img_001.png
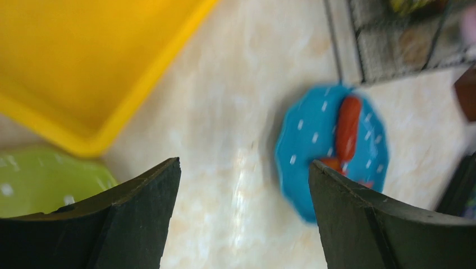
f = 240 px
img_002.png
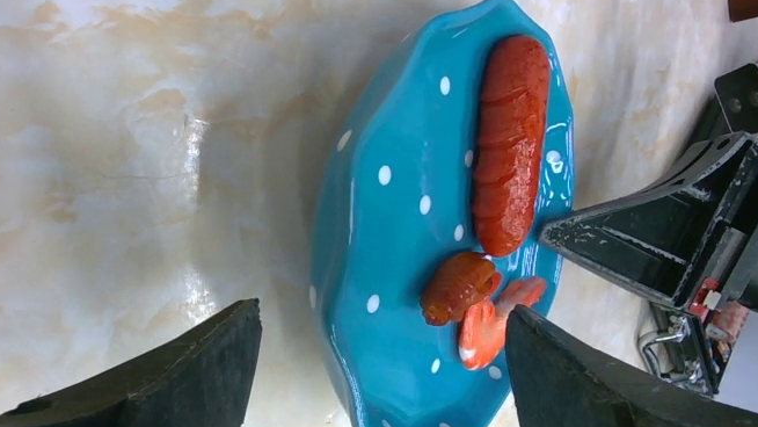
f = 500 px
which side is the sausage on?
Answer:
Right
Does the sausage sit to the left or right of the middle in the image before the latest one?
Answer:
Right
